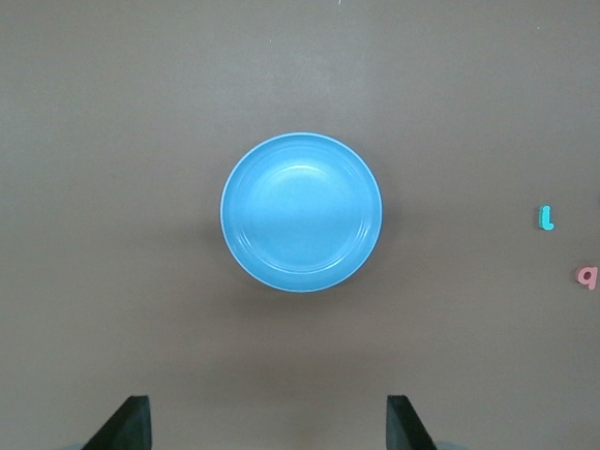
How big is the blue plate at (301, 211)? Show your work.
True size ≈ 19.9 cm
Edges: (219, 212), (382, 212)
Size in pixels = 382 - 219 = 163 px
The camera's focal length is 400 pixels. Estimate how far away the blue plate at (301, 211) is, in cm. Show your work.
Depth = focal length * true size / size in pixels = 400 * 19.9 / 163 = 48.8 cm
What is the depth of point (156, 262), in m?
0.526
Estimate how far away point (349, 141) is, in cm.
49.0
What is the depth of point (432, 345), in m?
0.559
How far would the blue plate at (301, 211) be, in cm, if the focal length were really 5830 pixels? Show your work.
Depth = focal length * true size / size in pixels = 5830 * 19.9 / 163 = 711.8 cm
